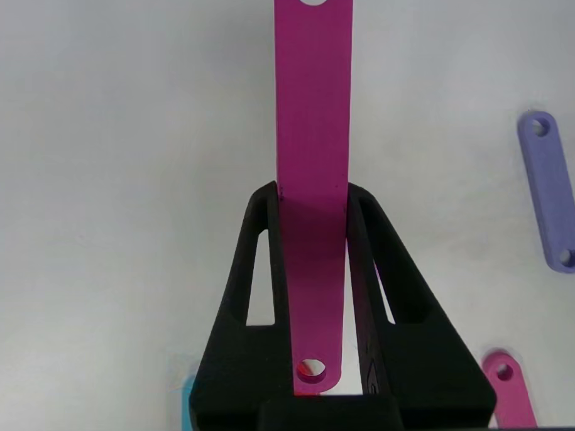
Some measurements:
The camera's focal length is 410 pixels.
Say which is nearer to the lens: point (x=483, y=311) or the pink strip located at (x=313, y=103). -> The pink strip located at (x=313, y=103)
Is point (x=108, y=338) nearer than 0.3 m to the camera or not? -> Yes
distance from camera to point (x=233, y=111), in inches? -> Around 8.7 in
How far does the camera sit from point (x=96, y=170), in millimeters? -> Around 222 mm
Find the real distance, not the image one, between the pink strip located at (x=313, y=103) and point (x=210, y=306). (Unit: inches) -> Around 5.6 in
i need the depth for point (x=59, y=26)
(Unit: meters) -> Around 0.223 m
